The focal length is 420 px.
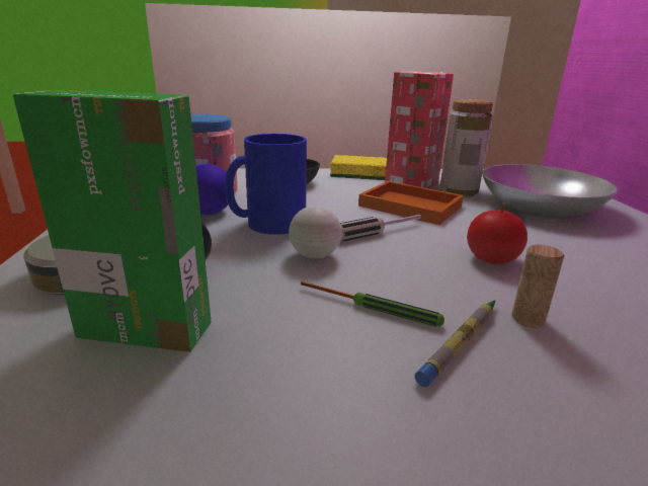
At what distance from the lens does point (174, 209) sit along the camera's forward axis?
10.63 inches

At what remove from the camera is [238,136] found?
1.078m

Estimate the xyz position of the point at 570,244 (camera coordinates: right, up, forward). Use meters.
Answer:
(0.300, -0.002, 0.516)

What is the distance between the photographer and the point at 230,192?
0.482 m

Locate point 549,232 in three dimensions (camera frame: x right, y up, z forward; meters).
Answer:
(0.292, 0.014, 0.550)

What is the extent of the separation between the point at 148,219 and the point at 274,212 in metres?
0.243

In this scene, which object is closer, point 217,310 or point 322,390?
point 322,390

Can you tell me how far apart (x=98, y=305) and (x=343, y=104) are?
885 millimetres

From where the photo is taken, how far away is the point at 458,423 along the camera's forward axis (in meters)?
0.259

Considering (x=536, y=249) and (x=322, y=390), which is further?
(x=536, y=249)

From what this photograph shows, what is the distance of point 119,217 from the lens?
27.6cm

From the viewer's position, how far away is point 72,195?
275mm

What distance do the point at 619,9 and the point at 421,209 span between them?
478 millimetres

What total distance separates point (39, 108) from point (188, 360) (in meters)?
0.187

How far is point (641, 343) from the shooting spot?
13.28 inches

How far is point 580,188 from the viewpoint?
0.654m

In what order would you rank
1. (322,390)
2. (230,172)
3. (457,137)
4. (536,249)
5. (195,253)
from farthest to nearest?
1. (457,137)
2. (230,172)
3. (536,249)
4. (195,253)
5. (322,390)
